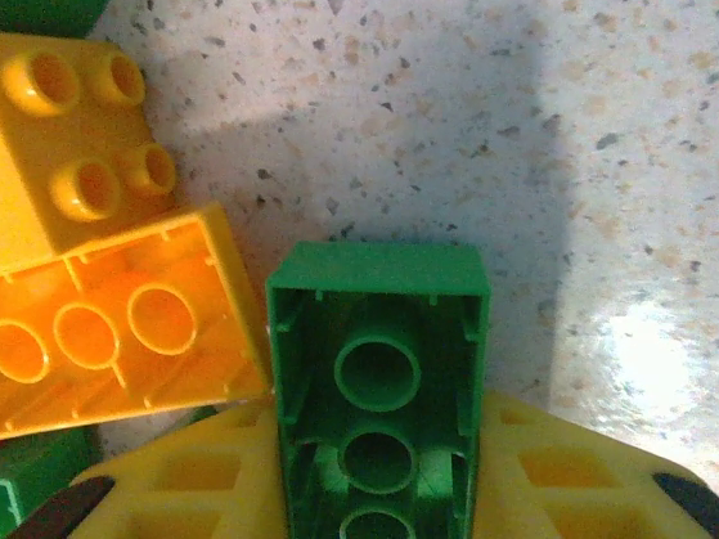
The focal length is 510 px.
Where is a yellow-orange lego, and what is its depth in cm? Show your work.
Position in the image: (66, 169)
Edge pixels: (66, 39), (66, 250)
Span in the image = 250 − 39 = 211 px
True span ≈ 3.3 cm
Depth = focal length × true span / span in the image = 510 × 3.3 / 211 = 8.0 cm
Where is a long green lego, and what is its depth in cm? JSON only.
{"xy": [5, 481], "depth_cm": 10.0}
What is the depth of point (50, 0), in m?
0.079
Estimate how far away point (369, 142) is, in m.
0.089
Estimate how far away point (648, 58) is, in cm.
7.7
